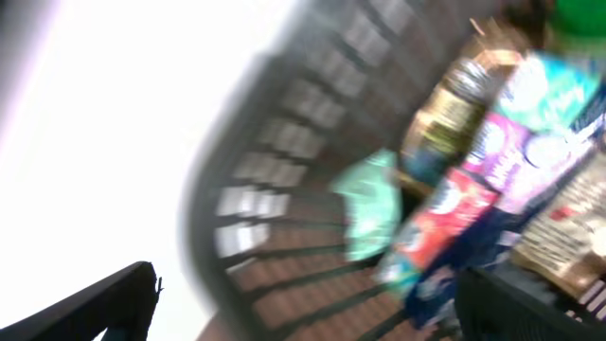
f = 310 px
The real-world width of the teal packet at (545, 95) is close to 0.055 m.
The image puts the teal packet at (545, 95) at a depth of 0.231 m.
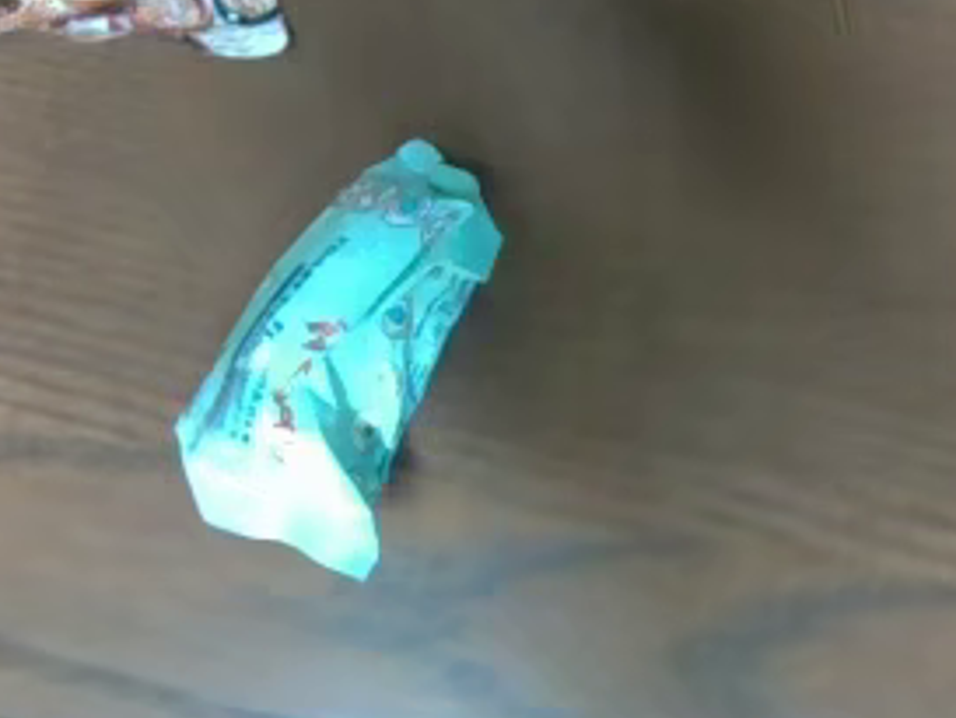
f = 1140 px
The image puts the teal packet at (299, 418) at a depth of 0.278 m.
